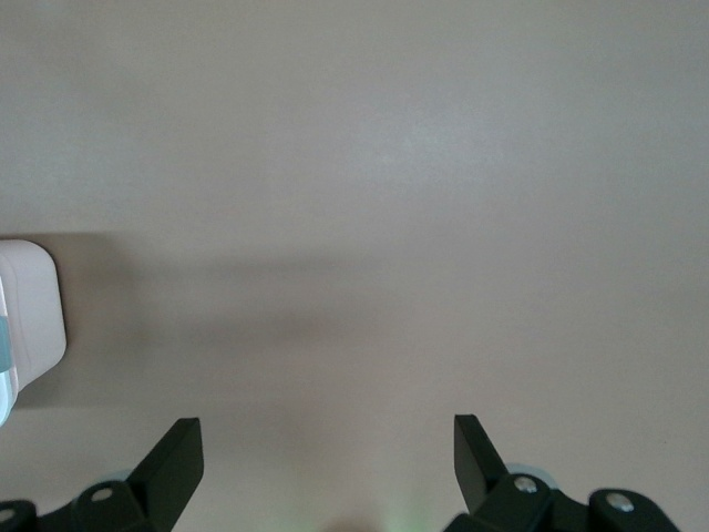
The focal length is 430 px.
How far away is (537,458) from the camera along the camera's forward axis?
26.34 inches

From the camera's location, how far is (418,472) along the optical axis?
2.217 ft

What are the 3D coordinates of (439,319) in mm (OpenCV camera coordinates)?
(121, 76, 631)

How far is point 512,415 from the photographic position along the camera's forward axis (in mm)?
657

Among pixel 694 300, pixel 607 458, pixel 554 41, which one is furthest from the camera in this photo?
pixel 607 458

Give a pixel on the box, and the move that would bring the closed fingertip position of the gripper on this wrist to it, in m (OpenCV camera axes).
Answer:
[28, 310], offset (-0.412, -0.004, 0.382)

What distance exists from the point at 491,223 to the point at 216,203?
389 mm

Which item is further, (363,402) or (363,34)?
(363,402)

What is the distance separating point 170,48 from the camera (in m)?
0.569

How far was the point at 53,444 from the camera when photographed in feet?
2.211

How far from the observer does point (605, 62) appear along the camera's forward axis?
566mm

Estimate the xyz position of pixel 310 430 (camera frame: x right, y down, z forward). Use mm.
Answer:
(-72, 253, 664)

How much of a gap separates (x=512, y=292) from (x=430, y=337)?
136 mm

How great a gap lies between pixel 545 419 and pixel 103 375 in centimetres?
68.3

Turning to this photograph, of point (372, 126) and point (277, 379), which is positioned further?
point (277, 379)

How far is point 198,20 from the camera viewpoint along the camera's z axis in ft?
1.846

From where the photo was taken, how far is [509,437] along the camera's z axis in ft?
2.176

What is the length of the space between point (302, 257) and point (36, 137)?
40.6cm
